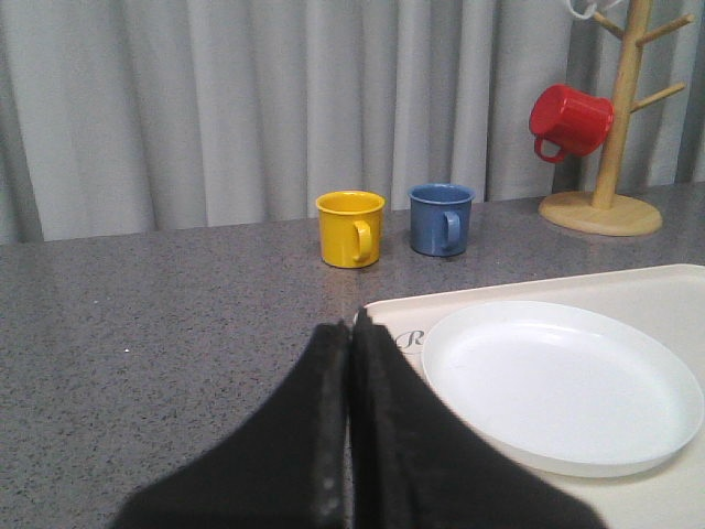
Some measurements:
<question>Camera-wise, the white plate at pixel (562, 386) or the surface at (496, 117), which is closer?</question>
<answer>the white plate at pixel (562, 386)</answer>
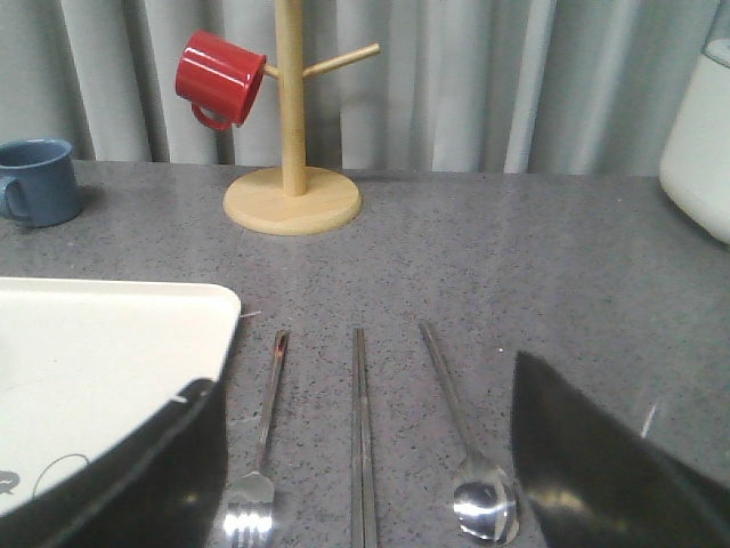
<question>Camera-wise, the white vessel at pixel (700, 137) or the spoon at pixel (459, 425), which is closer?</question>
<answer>the spoon</answer>
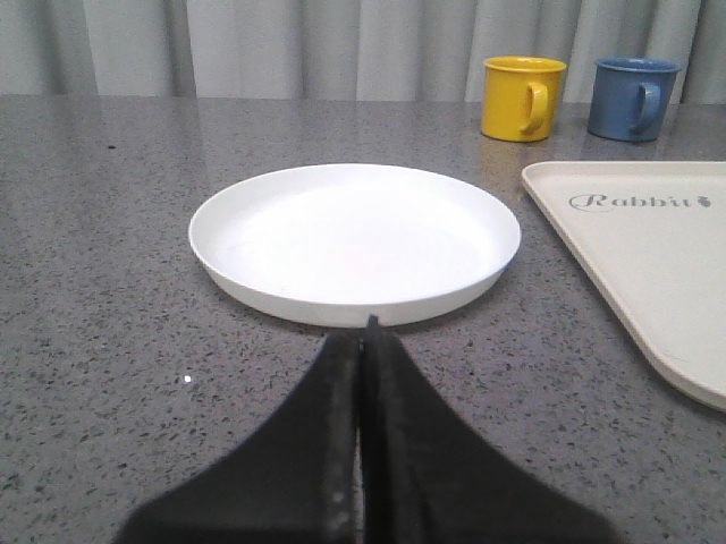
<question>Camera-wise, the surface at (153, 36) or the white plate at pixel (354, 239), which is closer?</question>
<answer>the white plate at pixel (354, 239)</answer>
